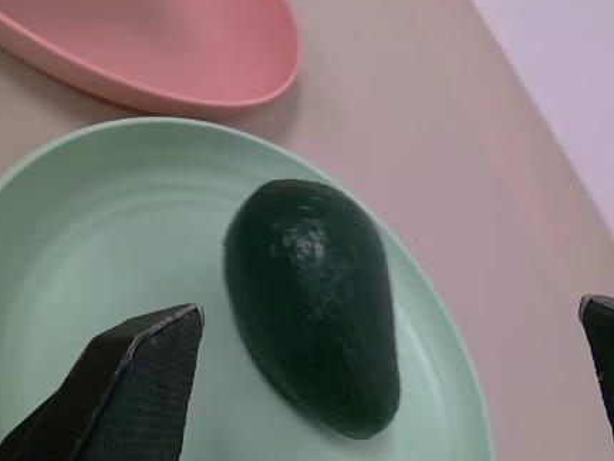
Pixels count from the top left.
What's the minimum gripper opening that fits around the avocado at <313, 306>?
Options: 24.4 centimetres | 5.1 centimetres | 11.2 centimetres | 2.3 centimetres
5.1 centimetres
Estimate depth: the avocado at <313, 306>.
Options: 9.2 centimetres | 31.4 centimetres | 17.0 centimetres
17.0 centimetres
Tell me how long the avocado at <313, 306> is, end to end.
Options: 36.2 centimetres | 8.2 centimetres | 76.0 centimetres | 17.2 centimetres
8.2 centimetres
